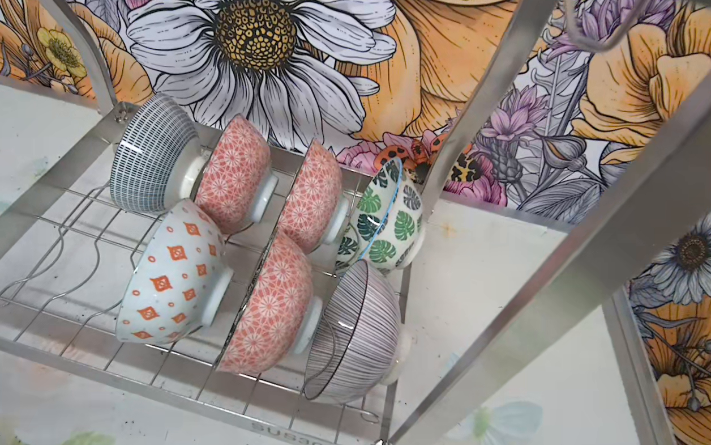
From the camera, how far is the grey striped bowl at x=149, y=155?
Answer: 33.9 centimeters.
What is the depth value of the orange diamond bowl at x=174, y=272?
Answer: 25.4 centimeters.
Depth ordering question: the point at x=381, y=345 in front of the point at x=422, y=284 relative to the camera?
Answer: Yes.
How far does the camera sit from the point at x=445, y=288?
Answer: 45.6 centimeters.
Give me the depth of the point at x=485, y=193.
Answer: 60.6 centimeters.
